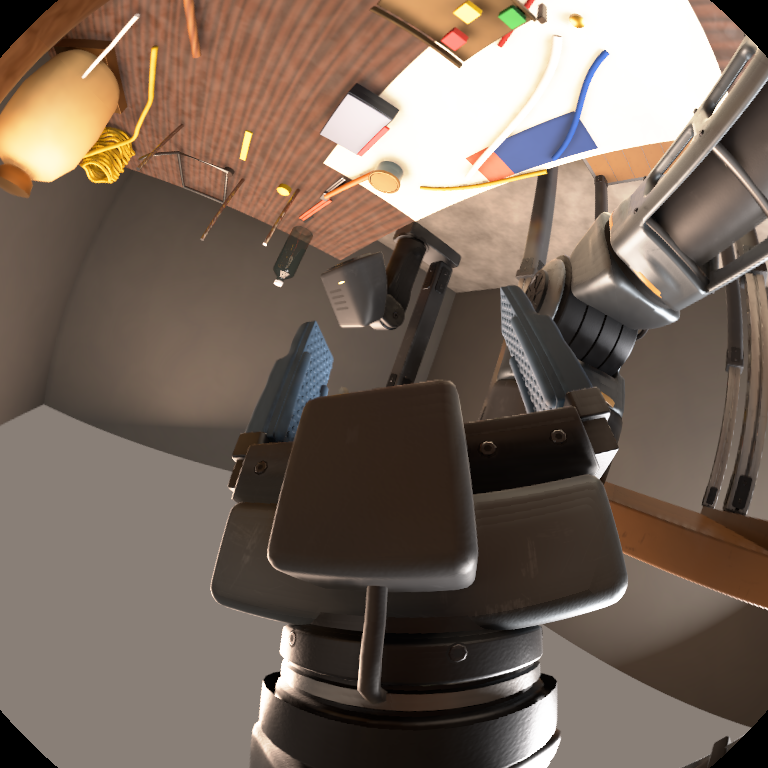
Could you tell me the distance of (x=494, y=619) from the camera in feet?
0.131

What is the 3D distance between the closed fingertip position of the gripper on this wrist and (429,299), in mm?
291

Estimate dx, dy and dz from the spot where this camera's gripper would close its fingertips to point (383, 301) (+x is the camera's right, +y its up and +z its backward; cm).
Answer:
(-1.4, 6.7, -19.8)

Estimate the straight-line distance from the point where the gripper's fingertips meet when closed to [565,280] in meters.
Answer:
0.198

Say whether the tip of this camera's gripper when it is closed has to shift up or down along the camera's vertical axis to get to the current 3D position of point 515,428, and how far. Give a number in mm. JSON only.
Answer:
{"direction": "down", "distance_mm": 42}

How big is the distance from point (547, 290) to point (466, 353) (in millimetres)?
2614

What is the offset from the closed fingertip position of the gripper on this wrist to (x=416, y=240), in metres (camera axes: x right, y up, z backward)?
(0.032, 0.171, -0.238)

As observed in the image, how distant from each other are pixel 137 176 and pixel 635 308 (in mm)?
3007

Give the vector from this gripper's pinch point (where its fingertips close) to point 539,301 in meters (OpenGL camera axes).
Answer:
(0.139, 0.050, -0.109)

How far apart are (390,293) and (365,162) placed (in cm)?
62.3

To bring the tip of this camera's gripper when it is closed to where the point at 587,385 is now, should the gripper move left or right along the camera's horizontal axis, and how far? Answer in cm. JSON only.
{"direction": "right", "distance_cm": 5.1}

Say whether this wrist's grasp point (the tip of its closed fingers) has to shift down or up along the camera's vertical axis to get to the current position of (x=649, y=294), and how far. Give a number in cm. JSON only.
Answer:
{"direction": "up", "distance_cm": 3.6}

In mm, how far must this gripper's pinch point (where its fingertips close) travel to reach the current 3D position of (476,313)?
2906

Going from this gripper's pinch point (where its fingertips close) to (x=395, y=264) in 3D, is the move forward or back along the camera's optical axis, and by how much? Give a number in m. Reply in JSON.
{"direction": "forward", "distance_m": 0.238}

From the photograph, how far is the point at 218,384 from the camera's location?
214.2 centimetres

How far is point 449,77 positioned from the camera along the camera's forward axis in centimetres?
36.3

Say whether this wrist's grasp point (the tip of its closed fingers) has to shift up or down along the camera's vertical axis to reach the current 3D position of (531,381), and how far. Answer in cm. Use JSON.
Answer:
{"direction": "down", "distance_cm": 3.0}

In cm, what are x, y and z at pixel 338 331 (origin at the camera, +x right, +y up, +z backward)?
(-39.6, 45.6, -259.4)

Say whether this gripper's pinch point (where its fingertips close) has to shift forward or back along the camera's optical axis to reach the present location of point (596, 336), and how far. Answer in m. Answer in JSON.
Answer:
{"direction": "forward", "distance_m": 0.083}

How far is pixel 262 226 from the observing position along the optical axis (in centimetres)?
210.7
